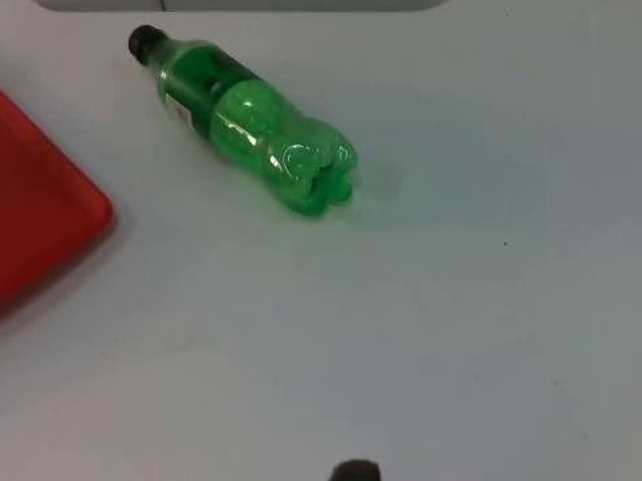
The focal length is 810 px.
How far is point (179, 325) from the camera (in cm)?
50.1
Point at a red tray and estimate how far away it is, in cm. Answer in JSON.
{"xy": [36, 212], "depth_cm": 56.8}
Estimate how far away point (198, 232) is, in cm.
55.3
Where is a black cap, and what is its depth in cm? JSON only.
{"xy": [143, 41], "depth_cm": 63.5}
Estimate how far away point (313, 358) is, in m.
0.480
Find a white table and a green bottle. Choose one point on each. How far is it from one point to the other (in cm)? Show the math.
White table: pixel (592, 282), depth ≈ 50.8 cm
Green bottle: pixel (246, 121), depth ≈ 54.4 cm
Gap across the image ≈ 25.0 cm
Depth gap = 54.4 - 50.8 = 3.6 cm
Straight-line distance = √(gap across the image² + depth gap²) = √(25.0² + 3.6²) = 25.3 cm
